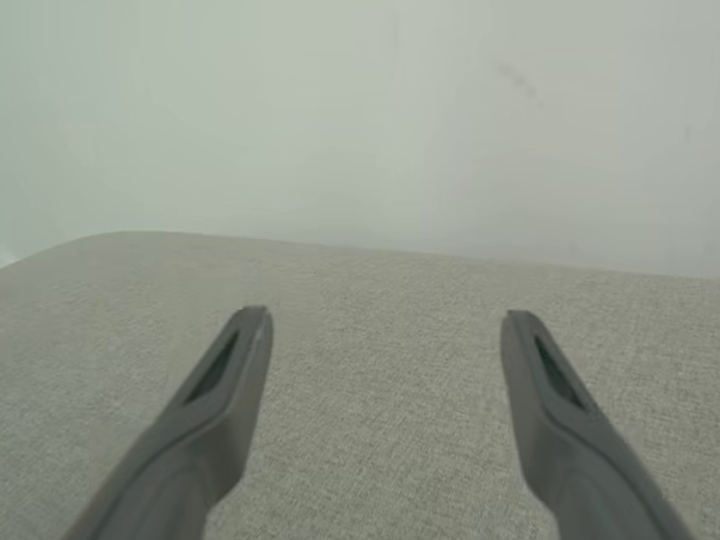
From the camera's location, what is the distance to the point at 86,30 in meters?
0.700

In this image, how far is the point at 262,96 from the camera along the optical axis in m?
0.606

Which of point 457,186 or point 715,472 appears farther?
point 457,186

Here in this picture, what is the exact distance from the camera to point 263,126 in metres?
0.625

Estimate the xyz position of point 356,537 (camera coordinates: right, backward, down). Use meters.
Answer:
(-0.001, -0.189, 0.084)

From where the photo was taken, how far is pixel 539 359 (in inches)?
3.61

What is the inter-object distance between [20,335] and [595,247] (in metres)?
0.432

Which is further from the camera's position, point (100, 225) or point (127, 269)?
point (100, 225)

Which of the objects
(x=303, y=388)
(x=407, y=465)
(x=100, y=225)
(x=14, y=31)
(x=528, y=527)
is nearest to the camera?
(x=528, y=527)

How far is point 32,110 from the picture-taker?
84.3cm

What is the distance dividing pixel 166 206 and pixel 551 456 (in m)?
0.765

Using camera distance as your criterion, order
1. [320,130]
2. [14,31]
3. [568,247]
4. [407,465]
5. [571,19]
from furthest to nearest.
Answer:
[14,31] → [320,130] → [568,247] → [571,19] → [407,465]

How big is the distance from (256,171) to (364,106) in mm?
174

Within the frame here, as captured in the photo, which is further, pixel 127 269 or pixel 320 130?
pixel 320 130

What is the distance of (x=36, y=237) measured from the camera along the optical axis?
1.018 m

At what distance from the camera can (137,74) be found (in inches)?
27.16

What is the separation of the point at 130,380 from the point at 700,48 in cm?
41.0

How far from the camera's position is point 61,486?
237 millimetres

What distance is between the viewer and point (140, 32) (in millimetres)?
654

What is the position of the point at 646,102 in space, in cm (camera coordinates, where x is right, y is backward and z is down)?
(21.2, -41.7, -12.4)

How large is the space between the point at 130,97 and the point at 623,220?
577 mm

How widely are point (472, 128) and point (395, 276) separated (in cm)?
21.3

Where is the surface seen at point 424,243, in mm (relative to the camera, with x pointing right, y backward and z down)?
(65, -587, -27)
